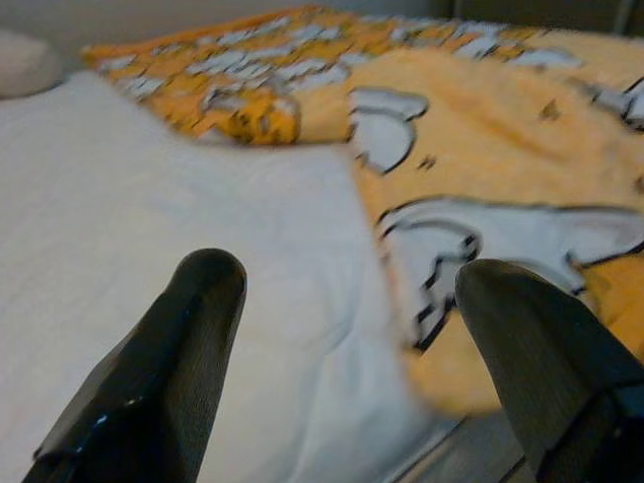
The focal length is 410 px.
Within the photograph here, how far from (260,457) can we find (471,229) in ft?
0.846

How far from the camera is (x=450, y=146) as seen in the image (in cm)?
47.1

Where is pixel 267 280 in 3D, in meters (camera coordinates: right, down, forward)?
(-0.050, 0.036, 0.378)

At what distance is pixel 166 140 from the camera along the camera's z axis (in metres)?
0.649

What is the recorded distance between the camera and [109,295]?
0.383 metres

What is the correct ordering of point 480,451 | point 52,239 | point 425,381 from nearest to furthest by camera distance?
point 425,381 → point 480,451 → point 52,239

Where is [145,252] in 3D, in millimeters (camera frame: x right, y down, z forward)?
(-183, 11, 430)

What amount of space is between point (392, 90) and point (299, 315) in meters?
0.346

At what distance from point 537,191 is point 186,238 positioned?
362 mm

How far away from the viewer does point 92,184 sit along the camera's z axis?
0.566 m

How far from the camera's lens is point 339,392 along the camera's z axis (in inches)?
12.10

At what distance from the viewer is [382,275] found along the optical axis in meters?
0.367

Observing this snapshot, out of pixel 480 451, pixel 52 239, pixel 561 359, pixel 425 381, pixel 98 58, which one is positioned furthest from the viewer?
pixel 98 58

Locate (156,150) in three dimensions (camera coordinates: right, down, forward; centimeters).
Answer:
(-24.9, -13.6, 62.3)

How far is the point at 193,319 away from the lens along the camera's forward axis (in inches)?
2.89

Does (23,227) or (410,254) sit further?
(23,227)

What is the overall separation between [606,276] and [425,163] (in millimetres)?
205

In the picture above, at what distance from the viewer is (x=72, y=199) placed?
1.769ft

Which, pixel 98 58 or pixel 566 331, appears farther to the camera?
pixel 98 58

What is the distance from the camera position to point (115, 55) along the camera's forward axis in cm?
108.3

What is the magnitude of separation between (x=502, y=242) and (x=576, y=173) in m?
0.131

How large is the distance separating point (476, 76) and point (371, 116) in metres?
0.146
